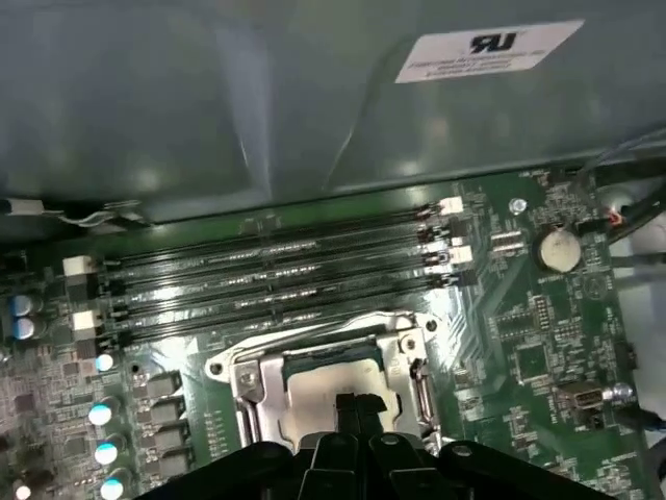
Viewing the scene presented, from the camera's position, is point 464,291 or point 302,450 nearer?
point 302,450

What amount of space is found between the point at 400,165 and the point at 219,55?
95 millimetres

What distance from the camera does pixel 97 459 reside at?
0.156 m

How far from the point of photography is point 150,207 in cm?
16.1

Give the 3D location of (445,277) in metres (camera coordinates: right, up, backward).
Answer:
(0.049, -0.010, -0.177)

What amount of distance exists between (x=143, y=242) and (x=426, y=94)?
130mm

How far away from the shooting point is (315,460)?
0.101 m

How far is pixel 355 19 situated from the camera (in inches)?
2.35

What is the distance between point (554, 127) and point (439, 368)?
0.107 metres

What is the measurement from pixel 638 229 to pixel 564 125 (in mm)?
127

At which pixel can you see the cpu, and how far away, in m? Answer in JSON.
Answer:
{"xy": [325, 388], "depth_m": 0.168}

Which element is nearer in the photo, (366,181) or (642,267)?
(366,181)

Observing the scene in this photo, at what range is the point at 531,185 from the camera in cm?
19.4

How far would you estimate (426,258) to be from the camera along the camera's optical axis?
0.598 feet

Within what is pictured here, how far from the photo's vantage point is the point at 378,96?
88 millimetres

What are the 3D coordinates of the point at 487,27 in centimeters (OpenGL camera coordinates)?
(2.6, 3.7, -6.7)

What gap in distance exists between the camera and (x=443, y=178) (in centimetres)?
18.3

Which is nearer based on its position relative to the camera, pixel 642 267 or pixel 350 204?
pixel 350 204
